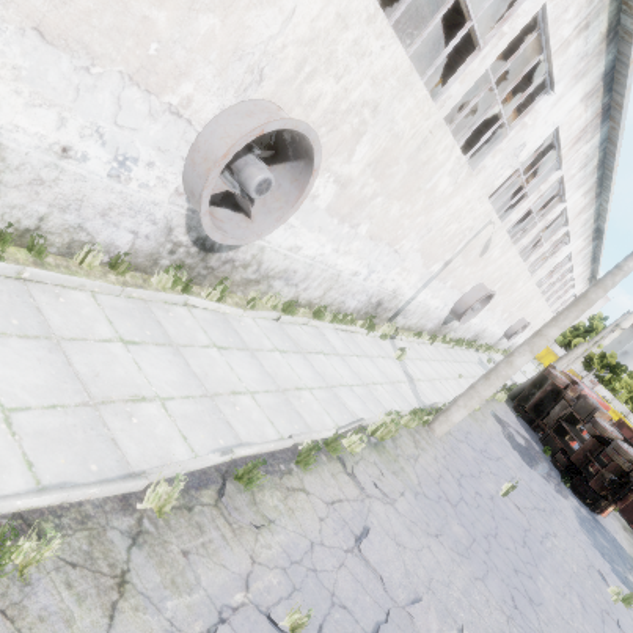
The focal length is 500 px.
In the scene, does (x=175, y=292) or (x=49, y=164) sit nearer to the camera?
(x=49, y=164)

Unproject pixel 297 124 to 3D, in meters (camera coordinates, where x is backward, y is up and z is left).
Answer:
(-7.31, 2.66, 0.29)

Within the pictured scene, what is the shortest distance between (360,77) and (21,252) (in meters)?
5.85

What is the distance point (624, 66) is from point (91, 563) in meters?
17.0

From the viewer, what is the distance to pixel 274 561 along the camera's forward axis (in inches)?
213

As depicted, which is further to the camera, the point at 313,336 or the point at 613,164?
the point at 613,164

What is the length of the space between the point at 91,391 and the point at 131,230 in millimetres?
3114

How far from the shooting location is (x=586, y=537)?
16.4 meters

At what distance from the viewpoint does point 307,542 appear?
19.9ft

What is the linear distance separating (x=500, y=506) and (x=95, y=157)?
38.7 ft

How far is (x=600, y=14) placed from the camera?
1222 cm

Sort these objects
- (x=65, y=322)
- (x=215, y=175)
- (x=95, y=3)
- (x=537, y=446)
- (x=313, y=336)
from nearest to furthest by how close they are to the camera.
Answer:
(x=95, y=3) < (x=65, y=322) < (x=215, y=175) < (x=313, y=336) < (x=537, y=446)

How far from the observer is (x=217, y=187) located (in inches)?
303

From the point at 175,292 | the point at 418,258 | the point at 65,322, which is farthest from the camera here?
the point at 418,258

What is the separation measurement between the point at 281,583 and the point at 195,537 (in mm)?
1133

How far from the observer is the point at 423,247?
51.8 ft

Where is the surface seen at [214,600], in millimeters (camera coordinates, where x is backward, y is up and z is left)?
(-4445, -2663, 958)

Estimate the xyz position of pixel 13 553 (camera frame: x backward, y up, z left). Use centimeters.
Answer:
(-338, -172, 220)

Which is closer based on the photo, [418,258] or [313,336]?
[313,336]

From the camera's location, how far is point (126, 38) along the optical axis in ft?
18.5

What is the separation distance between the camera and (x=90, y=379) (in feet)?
18.1

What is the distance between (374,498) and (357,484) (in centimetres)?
39

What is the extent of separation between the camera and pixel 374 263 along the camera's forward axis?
14.3 meters
